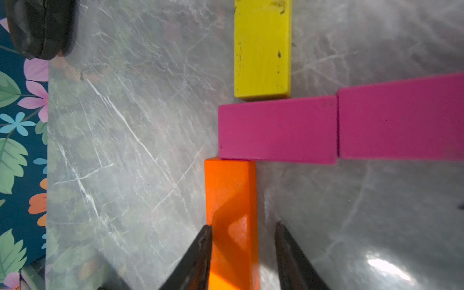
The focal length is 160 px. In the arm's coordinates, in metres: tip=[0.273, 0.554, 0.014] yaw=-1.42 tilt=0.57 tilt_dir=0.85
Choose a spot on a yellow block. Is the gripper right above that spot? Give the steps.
Yellow block: at (262, 50)
Spot straight below the gripper: (238, 234)
Error right in the picture: about 0.016 m
Error up in the picture: about 0.090 m
Picture right, in the arm's axes = (cos(yaw), sin(yaw)) = (cos(-1.42), sin(-1.42)) = (0.150, -0.989)
Picture up, in the arm's axes = (-sin(yaw), cos(yaw)) = (0.989, 0.150)
Move = error right * picture right + error up * picture up = 0.016 * (0.150, -0.989) + 0.090 * (0.989, 0.150) = (0.091, -0.002) m
Target = tip + move = (0.273, 0.554) + (0.091, -0.002) = (0.364, 0.552) m
Distance to move = sqrt(0.091^2 + (-0.002)^2) = 0.091 m
Lined up (within 0.02 m)? 0.091 >= 0.02, so no
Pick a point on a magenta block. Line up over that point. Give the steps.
Magenta block: at (277, 130)
Spot straight below the gripper: (238, 234)
Error right in the picture: about 0.024 m
Error up in the picture: about 0.056 m
Picture right, in the arm's axes = (cos(yaw), sin(yaw)) = (cos(-1.42), sin(-1.42)) = (0.150, -0.989)
Picture up, in the arm's axes = (-sin(yaw), cos(yaw)) = (0.989, 0.150)
Move = error right * picture right + error up * picture up = 0.024 * (0.150, -0.989) + 0.056 * (0.989, 0.150) = (0.059, -0.015) m
Target = tip + move = (0.273, 0.554) + (0.059, -0.015) = (0.332, 0.539) m
Distance to move = sqrt(0.059^2 + (-0.015)^2) = 0.061 m
Lined up before the move (within 0.02 m)? 0.061 >= 0.02, so no
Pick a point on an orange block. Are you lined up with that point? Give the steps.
Orange block: at (231, 196)
Spot straight below the gripper: (238, 234)
Error right in the picture: about 0.002 m
Error up in the picture: about 0.026 m
Picture right, in the arm's axes = (cos(yaw), sin(yaw)) = (cos(-1.42), sin(-1.42)) = (0.150, -0.989)
Picture up, in the arm's axes = (-sin(yaw), cos(yaw)) = (0.989, 0.150)
Move = error right * picture right + error up * picture up = 0.002 * (0.150, -0.989) + 0.026 * (0.989, 0.150) = (0.026, 0.002) m
Target = tip + move = (0.273, 0.554) + (0.026, 0.002) = (0.299, 0.556) m
Distance to move = sqrt(0.026^2 + 0.002^2) = 0.026 m
Lined up (within 0.02 m)? 0.026 >= 0.02, so no
